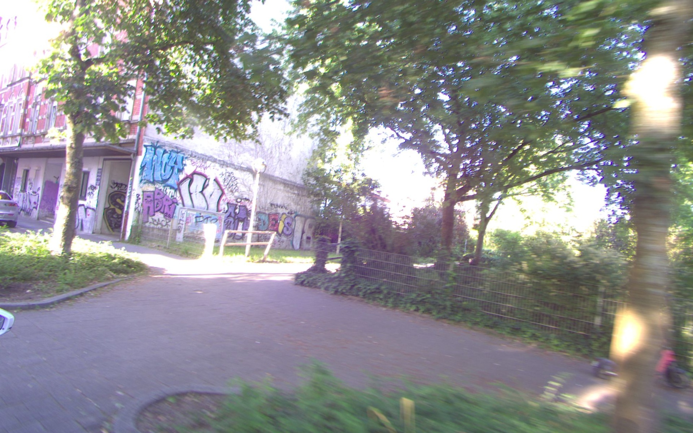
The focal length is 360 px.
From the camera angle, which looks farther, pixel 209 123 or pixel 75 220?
pixel 209 123

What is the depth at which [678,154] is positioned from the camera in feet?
6.84

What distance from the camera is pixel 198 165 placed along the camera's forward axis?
1636 centimetres

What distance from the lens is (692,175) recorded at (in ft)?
6.76

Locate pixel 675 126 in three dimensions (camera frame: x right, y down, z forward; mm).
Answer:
(2039, -597, 2222)

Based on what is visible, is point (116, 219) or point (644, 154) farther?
point (116, 219)

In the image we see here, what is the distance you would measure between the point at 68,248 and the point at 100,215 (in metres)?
10.5

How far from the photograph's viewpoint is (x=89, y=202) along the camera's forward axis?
16451 millimetres

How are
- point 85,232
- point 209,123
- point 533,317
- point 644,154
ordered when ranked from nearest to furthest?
point 644,154, point 533,317, point 209,123, point 85,232

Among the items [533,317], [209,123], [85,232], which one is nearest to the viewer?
[533,317]

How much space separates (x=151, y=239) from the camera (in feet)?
48.6

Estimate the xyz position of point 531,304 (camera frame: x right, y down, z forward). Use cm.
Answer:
(332, 137, 644)

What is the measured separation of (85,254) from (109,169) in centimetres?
1065

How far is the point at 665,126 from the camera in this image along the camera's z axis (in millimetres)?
2199

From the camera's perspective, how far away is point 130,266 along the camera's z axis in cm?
819

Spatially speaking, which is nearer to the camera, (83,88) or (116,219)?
(83,88)

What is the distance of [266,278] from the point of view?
32.4 feet

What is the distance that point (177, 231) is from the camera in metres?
15.8

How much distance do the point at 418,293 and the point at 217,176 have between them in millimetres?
13030

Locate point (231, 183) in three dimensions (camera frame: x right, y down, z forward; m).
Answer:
(-5.87, -2.06, 18.00)

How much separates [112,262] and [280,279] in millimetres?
4006

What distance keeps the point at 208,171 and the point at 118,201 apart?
4.43 m

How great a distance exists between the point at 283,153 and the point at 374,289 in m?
14.6
